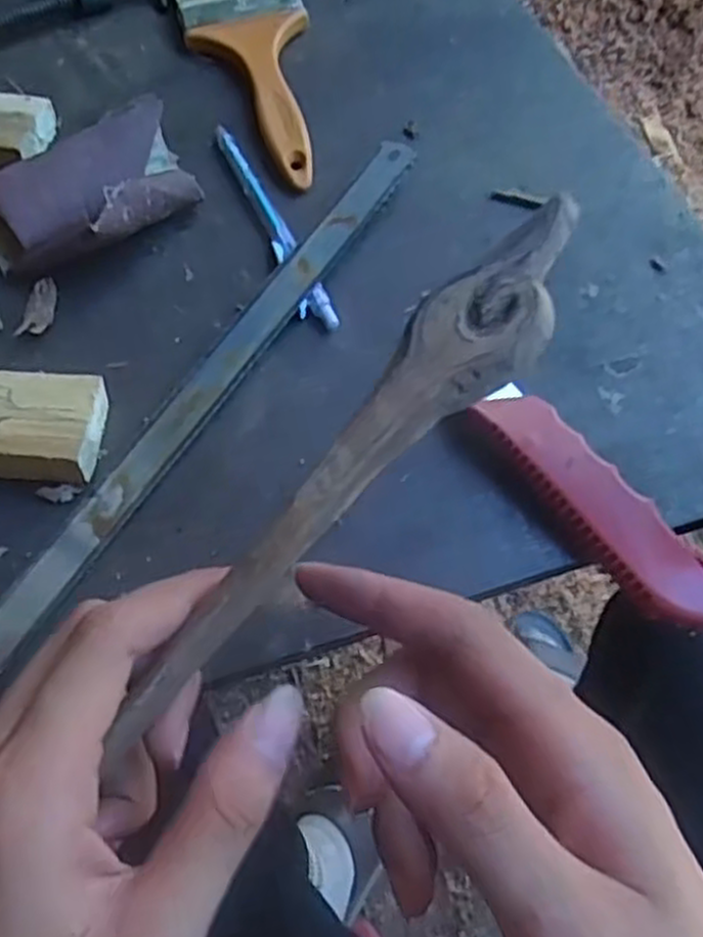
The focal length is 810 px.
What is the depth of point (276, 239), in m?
0.38
